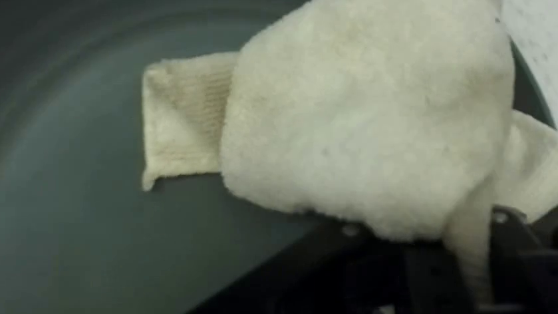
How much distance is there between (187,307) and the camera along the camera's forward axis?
0.182 m

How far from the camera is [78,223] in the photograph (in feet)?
0.565

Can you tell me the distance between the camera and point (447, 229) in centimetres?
11.7

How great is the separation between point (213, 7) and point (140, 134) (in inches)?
2.01

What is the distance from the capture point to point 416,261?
99 mm

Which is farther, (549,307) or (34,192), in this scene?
(34,192)

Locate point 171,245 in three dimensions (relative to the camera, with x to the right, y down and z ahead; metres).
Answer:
(-0.037, 0.031, 0.178)

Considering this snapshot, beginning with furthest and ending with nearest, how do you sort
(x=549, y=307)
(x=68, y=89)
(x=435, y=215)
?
(x=68, y=89)
(x=435, y=215)
(x=549, y=307)

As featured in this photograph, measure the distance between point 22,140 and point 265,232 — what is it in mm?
85

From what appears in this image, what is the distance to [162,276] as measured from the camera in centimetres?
17.8

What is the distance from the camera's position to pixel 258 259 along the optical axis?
0.610ft

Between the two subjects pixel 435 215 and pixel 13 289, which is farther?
pixel 13 289

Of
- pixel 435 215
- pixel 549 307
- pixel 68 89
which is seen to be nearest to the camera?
pixel 549 307

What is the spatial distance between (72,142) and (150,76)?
0.110ft

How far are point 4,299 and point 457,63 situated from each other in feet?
0.515

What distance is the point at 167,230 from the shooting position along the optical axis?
17.8 cm

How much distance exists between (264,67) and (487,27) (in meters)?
0.063

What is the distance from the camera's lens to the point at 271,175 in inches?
5.61

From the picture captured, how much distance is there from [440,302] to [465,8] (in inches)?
3.00

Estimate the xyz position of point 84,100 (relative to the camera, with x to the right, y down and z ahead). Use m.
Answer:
(-0.064, -0.019, 0.170)

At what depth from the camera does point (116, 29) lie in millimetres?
169

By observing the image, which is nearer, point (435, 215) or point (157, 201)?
point (435, 215)

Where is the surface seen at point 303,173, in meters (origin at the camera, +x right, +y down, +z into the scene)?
(0.007, 0.005, 0.135)
